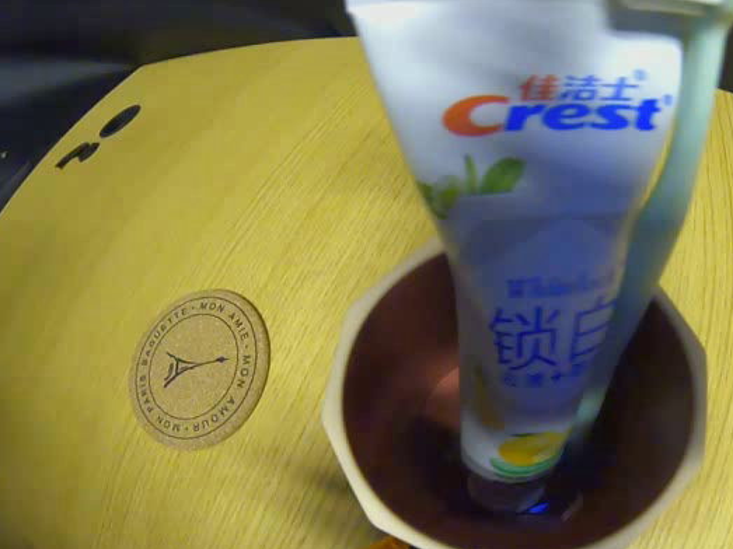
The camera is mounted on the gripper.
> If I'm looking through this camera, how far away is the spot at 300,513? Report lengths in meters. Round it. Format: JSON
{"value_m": 0.16}
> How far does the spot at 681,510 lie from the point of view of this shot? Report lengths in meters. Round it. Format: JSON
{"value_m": 0.12}
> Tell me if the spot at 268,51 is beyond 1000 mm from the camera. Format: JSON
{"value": false}
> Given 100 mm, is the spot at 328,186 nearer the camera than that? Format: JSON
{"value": false}
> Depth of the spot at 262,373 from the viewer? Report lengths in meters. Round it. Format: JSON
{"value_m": 0.20}
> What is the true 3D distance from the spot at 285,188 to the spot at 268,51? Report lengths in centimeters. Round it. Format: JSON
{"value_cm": 26}
